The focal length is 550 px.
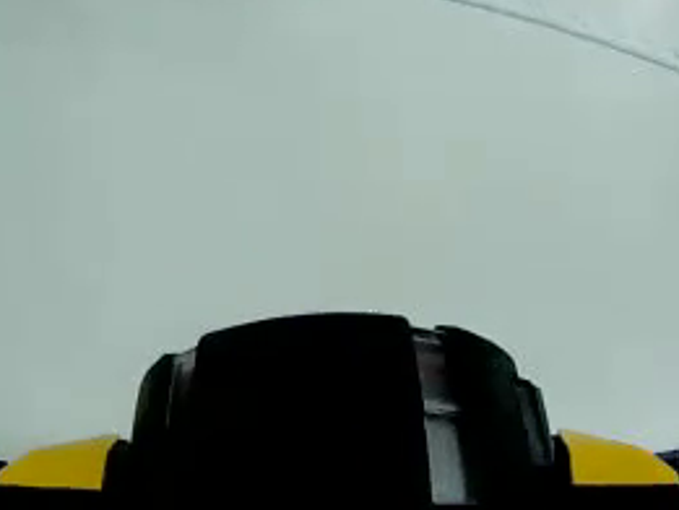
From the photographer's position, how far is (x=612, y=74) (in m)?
0.385

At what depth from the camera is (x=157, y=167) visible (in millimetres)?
222

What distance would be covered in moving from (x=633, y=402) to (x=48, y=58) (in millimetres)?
326

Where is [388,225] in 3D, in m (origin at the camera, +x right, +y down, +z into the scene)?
(0.021, -0.012, 0.229)

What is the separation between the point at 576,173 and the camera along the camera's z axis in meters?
0.284

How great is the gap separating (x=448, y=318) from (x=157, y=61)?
198 mm

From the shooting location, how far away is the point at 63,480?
85mm

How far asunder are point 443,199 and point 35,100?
0.203 meters

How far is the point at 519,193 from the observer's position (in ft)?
0.857

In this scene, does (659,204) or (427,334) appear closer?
(427,334)

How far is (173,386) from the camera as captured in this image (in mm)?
94

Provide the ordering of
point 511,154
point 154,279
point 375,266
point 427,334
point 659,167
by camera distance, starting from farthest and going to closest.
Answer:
point 659,167 > point 511,154 > point 375,266 > point 154,279 > point 427,334

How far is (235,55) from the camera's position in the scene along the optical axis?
0.934 ft

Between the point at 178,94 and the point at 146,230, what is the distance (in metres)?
0.088

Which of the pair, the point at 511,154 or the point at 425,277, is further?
the point at 511,154

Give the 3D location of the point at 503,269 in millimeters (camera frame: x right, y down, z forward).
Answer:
(69, 7, 227)

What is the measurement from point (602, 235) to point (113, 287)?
0.224 m

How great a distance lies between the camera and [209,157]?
0.232 metres

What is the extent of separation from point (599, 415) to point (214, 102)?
22.2cm

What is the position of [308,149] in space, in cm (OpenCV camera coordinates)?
(-1.4, -4.8, 24.8)

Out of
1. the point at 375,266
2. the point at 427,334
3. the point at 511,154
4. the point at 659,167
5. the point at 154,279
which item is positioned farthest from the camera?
the point at 659,167

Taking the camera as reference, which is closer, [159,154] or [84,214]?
[84,214]

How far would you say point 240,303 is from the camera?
192 mm
